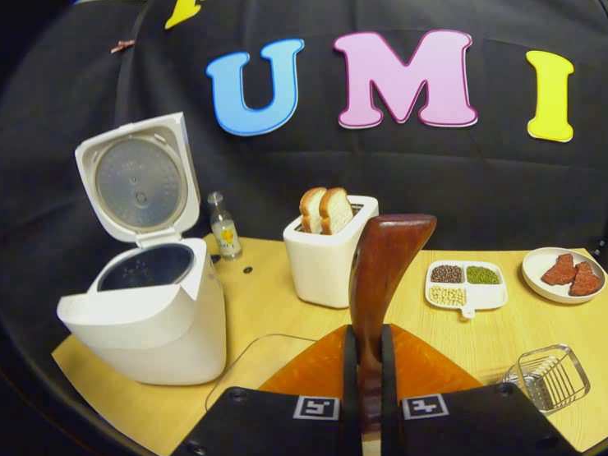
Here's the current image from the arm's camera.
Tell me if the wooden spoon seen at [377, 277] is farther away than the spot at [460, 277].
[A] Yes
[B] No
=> B
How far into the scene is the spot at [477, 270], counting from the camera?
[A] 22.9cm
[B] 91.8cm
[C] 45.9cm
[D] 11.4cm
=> C
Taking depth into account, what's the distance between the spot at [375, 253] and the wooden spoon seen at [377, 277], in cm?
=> 1.2cm
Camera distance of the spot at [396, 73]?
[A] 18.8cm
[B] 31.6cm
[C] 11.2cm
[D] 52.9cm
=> D
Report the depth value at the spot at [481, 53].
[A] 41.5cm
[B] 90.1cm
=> A
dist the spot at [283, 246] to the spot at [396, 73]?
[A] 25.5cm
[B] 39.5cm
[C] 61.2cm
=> C
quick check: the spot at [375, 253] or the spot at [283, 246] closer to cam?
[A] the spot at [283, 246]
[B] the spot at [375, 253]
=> B
